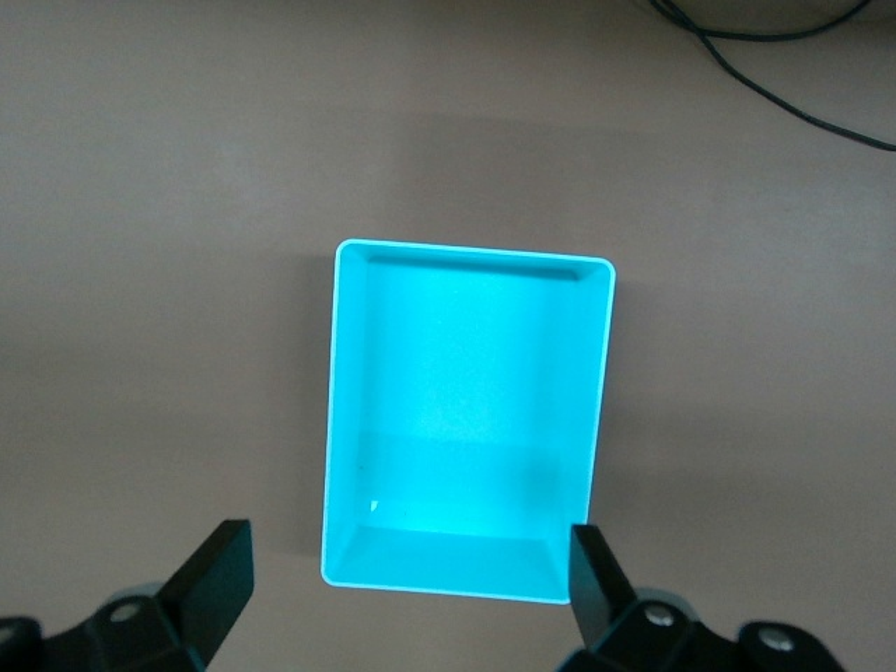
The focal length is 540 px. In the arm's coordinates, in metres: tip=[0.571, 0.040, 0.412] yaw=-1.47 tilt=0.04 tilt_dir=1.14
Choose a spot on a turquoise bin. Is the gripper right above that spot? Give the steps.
Turquoise bin: at (468, 357)
Spot straight below the gripper: (451, 356)
Offset right in the image ~ 0.018 m
Offset up in the image ~ -0.001 m
Image right, in the arm's axes = (cos(yaw), sin(yaw)) = (cos(-1.47), sin(-1.47)) = (0.101, -0.995)
Image up, in the arm's axes = (-sin(yaw), cos(yaw)) = (0.995, 0.101)
Move = offset right * image right + offset up * image up = 0.018 * (0.101, -0.995) + (-0.001) * (0.995, 0.101) = (0.001, -0.018) m
Target = tip + move = (0.571, 0.040) + (0.001, -0.018) = (0.572, 0.022) m
Length of the move = sqrt(0.001**2 + (-0.018)**2) = 0.018 m
Lined up (within 0.02 m)? 0.018 < 0.02, so yes
